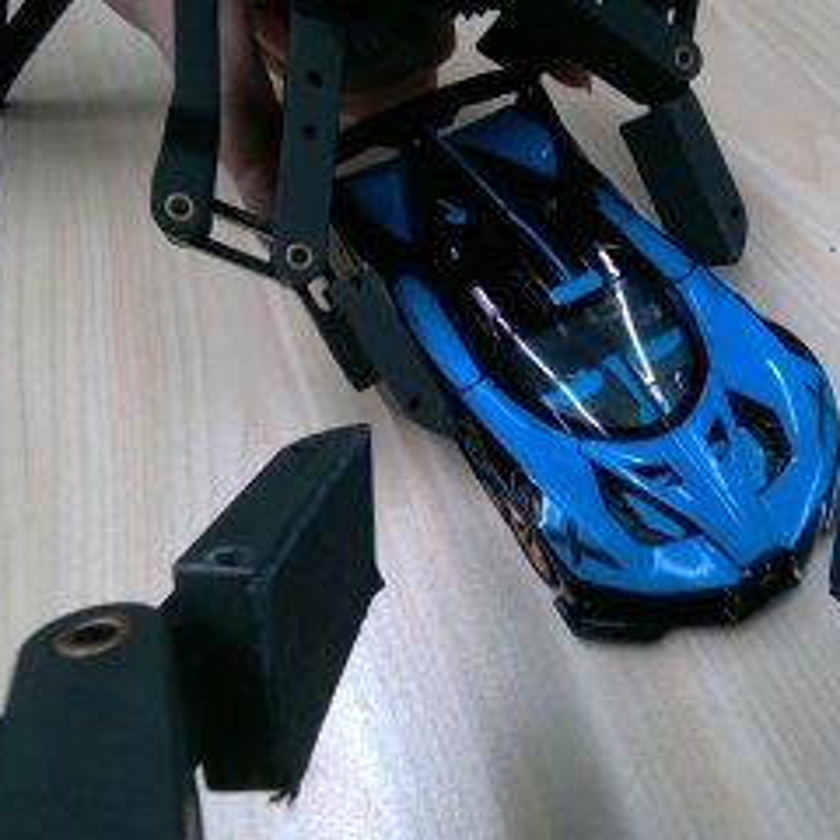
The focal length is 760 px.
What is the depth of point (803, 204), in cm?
20.9
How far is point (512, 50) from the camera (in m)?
0.177
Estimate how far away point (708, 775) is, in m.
0.129
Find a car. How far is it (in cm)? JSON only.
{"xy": [649, 428], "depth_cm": 14.5}
